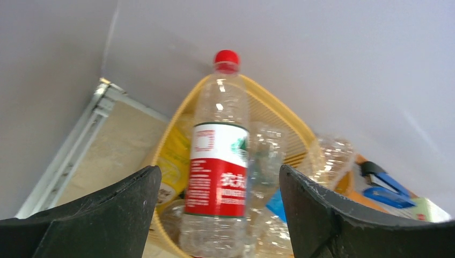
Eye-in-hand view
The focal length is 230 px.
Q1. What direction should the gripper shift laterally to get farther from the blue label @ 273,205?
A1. left

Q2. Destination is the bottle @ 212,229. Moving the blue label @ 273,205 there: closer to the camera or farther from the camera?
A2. closer

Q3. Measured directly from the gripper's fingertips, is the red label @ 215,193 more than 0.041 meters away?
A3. Yes.

